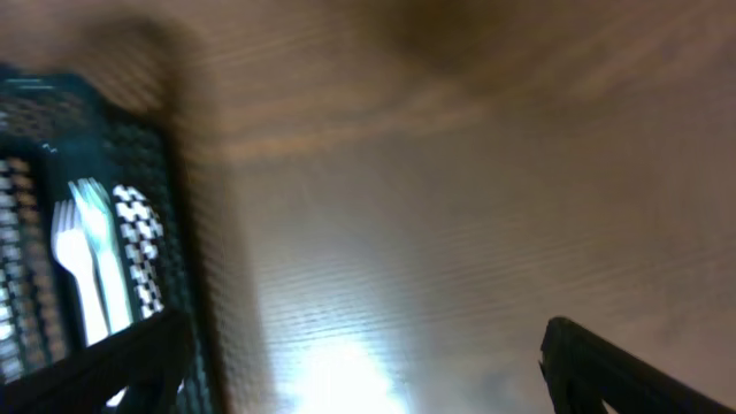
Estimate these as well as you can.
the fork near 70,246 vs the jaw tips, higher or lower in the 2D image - higher
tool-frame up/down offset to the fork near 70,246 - 7.3 cm down
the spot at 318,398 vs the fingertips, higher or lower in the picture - lower
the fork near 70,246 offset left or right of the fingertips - 22.2 cm left
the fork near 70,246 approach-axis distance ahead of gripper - 16.7 cm
